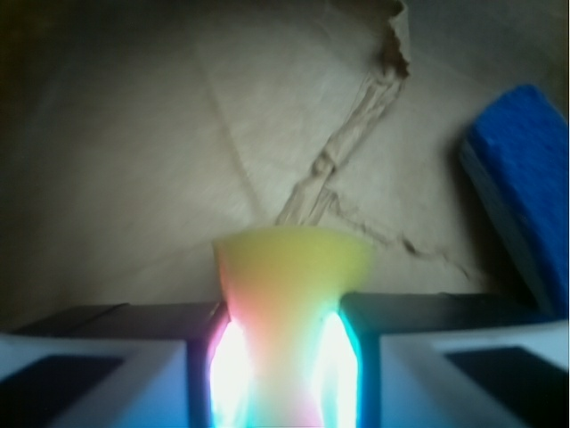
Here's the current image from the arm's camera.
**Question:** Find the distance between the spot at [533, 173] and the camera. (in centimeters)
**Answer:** Depth: 7.0 centimeters.

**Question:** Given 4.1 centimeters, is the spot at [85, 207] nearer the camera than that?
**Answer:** Nope

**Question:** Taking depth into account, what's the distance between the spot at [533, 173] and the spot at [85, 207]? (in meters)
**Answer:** Looks like 0.121 meters.

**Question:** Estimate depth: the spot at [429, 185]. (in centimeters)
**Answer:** Depth: 8.7 centimeters.

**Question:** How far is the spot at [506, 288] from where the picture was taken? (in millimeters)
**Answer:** Looks like 84 millimeters.

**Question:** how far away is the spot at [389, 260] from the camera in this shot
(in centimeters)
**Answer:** It's 8.4 centimeters away.

